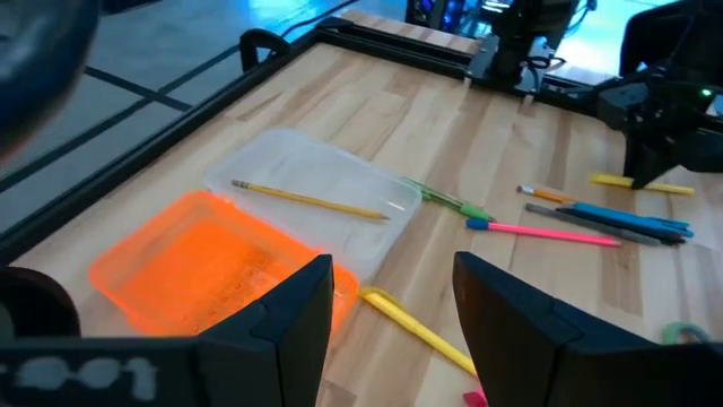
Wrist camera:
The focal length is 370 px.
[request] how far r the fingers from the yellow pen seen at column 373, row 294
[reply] Around 24.8 centimetres to the yellow pen seen at column 373, row 294.
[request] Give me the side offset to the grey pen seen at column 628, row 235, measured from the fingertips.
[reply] Approximately 30.3 centimetres right.
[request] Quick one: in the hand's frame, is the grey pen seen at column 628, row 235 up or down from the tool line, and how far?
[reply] The TCP, moving up or down in the tool frame to center on the grey pen seen at column 628, row 235, needs to go 12.3 centimetres down.
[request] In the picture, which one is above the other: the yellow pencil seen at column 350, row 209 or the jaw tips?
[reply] The yellow pencil seen at column 350, row 209 appears above the jaw tips in the picture.
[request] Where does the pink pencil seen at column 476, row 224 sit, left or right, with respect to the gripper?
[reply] The pink pencil seen at column 476, row 224? right.
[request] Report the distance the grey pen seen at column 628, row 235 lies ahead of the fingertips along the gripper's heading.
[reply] 29.7 centimetres in the pointing direction.
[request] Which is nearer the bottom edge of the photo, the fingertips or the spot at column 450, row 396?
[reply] The spot at column 450, row 396 is nearer the bottom of the photo than the fingertips.
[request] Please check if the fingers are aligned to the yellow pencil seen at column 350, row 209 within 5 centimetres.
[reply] no
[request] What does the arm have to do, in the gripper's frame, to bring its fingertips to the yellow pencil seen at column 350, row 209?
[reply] In the end effector's own frame, reaching the yellow pencil seen at column 350, row 209 takes a move of 2.7 centimetres left, 9.1 centimetres down and 29.9 centimetres forward.
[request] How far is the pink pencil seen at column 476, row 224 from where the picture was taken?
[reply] Approximately 41.9 centimetres.
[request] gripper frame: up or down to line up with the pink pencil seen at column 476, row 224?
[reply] To aim directly at the pink pencil seen at column 476, row 224, the end effector must shift, in its own frame, down.
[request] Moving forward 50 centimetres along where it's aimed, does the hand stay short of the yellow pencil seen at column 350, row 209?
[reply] no
